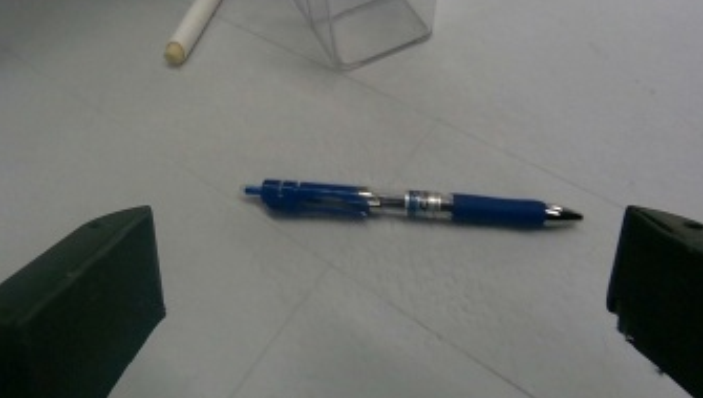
### Is the surface at 1,17 farther from the camera than the surface at 317,93? (yes/no)
yes

### Say how far the surface at 1,17 is from the surface at 317,93. (in centimeters) No need to be exact.
approximately 23 centimetres

### From where this photo was taken, how far away is the surface at 611,334 in centimeters? No need to be exact.
approximately 18 centimetres

### Is the surface at 599,332 at a shallower depth than the surface at 212,149? (yes/no)
yes

### Distance from the surface at 227,365 to the surface at 611,334 in centimeters? No need to be exact.
approximately 15 centimetres

### what depth is the surface at 55,327 at
(in centimeters) No need to be exact.
approximately 6 centimetres

